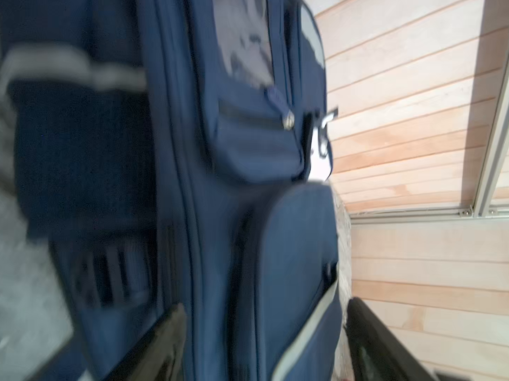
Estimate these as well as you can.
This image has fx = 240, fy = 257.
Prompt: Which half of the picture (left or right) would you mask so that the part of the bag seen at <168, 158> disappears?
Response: Left.

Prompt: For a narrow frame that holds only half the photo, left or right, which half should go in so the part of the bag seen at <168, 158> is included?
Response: Left.

